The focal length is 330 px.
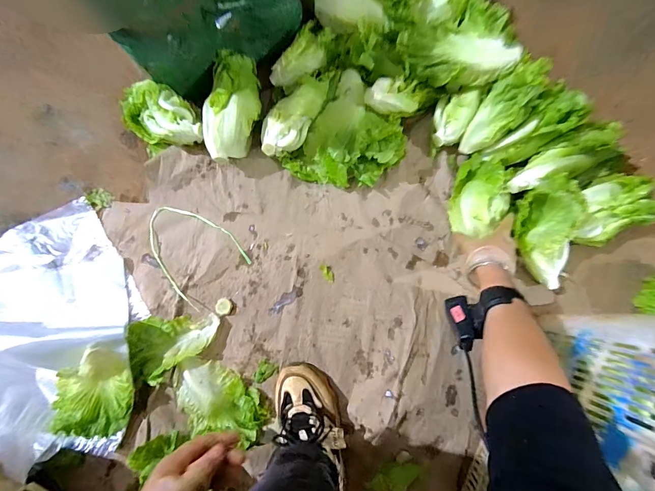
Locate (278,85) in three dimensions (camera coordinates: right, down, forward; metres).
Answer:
(-0.097, -0.313, 0.639)

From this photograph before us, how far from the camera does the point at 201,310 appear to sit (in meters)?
0.605

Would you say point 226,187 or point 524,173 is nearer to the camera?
point 524,173

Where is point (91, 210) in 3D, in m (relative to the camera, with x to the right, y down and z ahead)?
(-0.457, -0.067, 0.633)

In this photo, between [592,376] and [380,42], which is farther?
[380,42]

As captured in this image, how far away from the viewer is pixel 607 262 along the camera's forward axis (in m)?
0.634

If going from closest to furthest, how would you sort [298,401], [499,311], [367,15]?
[499,311], [298,401], [367,15]

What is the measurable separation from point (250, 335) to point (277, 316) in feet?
0.196

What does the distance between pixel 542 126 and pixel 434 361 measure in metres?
0.450

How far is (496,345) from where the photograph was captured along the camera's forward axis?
0.371 metres

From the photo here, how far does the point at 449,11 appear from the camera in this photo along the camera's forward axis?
0.637m

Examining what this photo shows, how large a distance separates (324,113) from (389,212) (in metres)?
0.226

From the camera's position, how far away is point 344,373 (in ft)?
1.979

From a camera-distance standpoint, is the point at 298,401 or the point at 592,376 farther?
the point at 298,401

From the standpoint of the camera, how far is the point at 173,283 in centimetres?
61.1

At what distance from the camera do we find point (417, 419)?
1.901ft

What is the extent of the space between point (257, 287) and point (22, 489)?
43.0cm

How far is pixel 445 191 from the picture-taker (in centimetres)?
64.6

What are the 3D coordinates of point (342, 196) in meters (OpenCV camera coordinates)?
(0.029, -0.097, 0.647)

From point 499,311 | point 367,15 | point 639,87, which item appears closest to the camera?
point 499,311

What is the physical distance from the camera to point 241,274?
0.624m

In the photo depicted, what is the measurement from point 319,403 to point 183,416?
0.244 m

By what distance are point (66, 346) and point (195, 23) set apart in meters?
0.544
